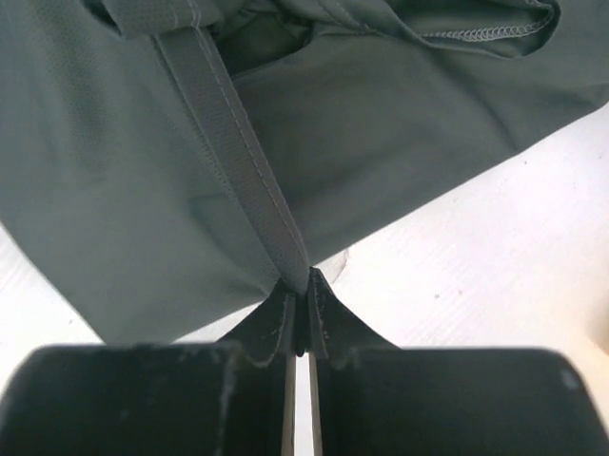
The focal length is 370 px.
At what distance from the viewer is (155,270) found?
215 mm

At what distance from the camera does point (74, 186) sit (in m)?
0.20

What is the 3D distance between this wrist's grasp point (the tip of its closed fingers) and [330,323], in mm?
60

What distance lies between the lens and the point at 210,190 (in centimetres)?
20.6

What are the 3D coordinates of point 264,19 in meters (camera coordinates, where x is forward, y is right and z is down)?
(0.181, -0.020, -0.105)

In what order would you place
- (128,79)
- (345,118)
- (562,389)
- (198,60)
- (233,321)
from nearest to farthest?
1. (562,389)
2. (198,60)
3. (128,79)
4. (345,118)
5. (233,321)

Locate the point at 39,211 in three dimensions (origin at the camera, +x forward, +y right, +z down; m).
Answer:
(0.198, -0.144, -0.012)

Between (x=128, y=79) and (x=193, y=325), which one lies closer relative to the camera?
(x=128, y=79)

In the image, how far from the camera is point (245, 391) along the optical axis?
1.63 inches

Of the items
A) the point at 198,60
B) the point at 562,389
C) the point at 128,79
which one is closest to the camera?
the point at 562,389

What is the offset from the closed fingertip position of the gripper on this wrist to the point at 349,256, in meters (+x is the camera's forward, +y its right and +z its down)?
(0.085, 0.029, -0.003)

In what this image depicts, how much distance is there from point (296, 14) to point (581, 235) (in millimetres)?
231

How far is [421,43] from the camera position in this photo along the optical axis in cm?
18.0

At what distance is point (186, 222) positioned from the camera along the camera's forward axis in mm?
209

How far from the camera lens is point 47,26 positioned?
162 mm

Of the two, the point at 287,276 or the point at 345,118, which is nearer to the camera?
the point at 287,276

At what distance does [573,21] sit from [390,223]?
148 mm

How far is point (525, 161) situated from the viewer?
23.0 centimetres

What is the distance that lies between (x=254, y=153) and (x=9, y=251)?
0.17m

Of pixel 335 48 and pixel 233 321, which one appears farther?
pixel 233 321

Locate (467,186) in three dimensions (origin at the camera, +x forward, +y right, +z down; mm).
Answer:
(230, 101, -29)

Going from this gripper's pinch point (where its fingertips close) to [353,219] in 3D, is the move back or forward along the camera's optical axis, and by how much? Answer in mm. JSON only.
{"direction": "forward", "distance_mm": 74}

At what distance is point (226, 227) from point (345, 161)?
0.08 meters

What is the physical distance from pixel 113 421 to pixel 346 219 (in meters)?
0.20

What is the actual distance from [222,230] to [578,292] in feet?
0.83

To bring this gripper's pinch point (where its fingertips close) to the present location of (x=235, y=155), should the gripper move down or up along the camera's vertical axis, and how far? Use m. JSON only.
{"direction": "up", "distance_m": 0.043}

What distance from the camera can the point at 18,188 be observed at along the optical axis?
0.19 m
